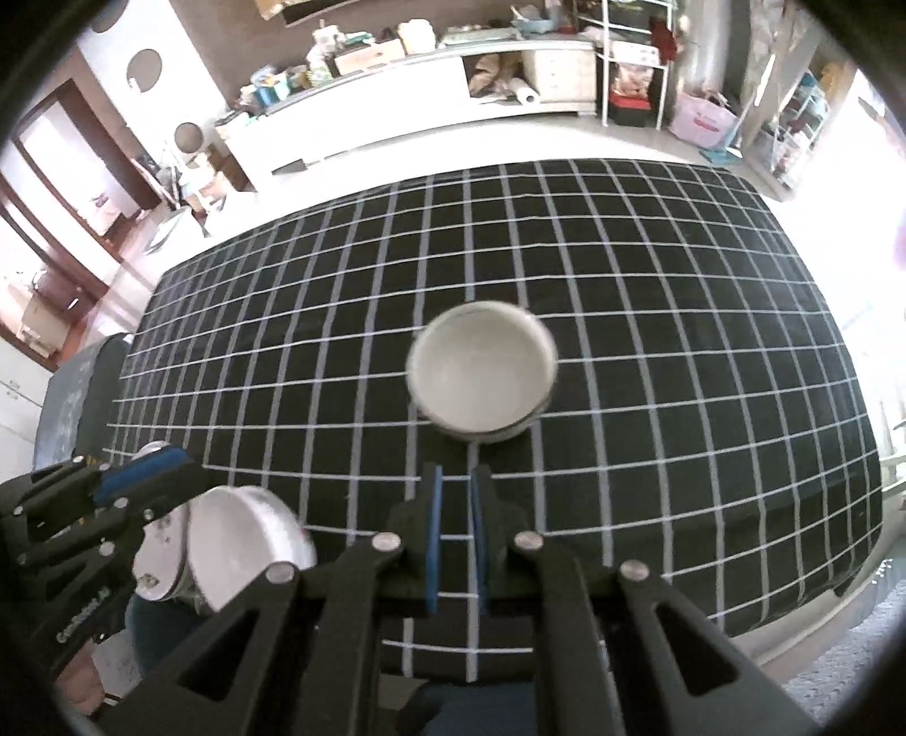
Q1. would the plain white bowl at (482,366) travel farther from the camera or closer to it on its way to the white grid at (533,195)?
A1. Farther.

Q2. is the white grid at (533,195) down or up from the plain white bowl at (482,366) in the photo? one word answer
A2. Up.

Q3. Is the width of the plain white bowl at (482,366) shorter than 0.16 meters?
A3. Yep.

